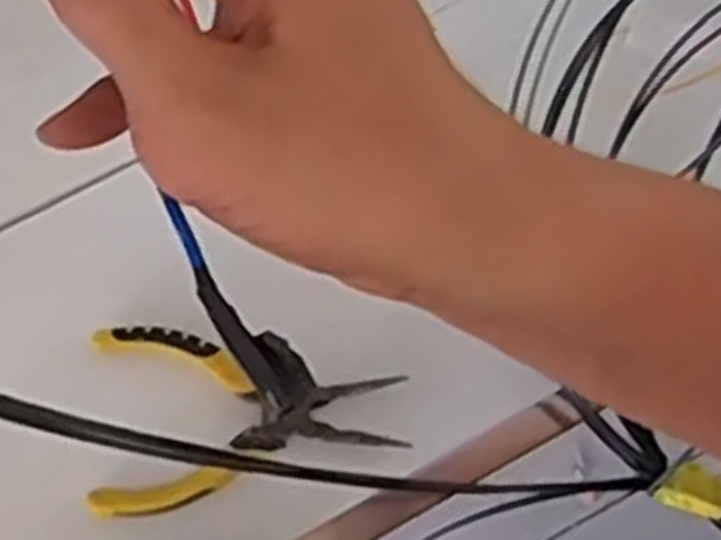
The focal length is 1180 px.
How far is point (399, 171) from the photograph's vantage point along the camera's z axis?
0.255 m

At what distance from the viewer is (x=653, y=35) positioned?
61.8cm

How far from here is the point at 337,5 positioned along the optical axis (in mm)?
253

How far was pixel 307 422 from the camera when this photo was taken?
58.0 centimetres

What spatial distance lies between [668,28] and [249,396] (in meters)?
0.285

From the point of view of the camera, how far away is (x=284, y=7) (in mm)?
252

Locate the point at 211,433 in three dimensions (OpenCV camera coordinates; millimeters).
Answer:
(-73, 79, 579)

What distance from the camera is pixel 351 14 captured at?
25.4 centimetres

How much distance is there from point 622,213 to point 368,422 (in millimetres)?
324

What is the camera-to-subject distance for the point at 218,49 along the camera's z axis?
255 mm

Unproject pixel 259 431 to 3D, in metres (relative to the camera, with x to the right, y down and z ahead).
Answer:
(-0.049, 0.078, 0.578)

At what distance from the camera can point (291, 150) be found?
25.0cm

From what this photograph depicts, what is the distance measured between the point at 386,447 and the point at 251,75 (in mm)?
355

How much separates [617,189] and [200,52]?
3.93 inches

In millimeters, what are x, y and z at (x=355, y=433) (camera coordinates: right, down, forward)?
(-2, 79, 579)

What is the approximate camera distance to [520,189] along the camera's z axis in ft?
0.861

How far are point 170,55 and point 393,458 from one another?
14.34 inches
